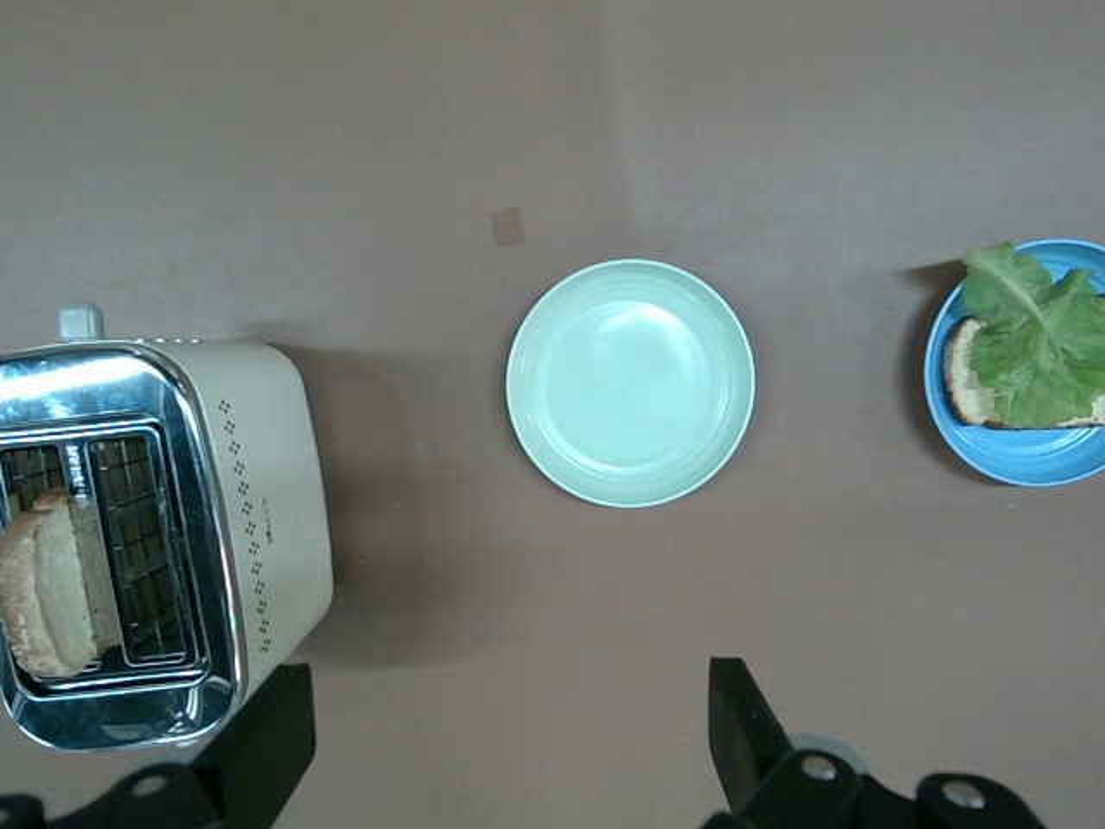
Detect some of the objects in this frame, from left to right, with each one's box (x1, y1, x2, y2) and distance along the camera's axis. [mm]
- bread slice: [0, 490, 121, 677]; 369 mm
- white chrome toaster: [0, 304, 333, 751]; 390 mm
- mint green plate: [506, 259, 755, 508]; 557 mm
- blue plate: [924, 238, 1105, 487]; 555 mm
- bread slice: [943, 318, 1105, 428]; 541 mm
- green lettuce leaf: [962, 244, 1105, 428]; 519 mm

